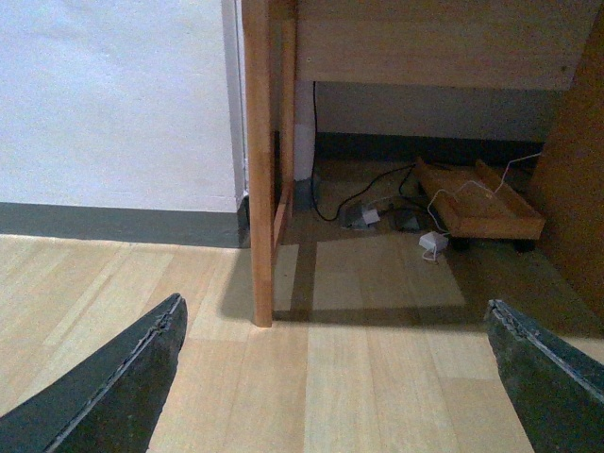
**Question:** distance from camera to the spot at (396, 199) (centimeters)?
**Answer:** 128 cm

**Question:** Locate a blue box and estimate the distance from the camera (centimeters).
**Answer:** Not in the image

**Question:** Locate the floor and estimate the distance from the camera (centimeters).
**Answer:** (377, 378), 67 cm

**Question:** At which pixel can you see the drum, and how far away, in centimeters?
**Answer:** Not in frame

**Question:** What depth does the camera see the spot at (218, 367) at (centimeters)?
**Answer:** 69 cm

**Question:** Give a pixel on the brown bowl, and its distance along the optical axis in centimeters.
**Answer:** Not in the image

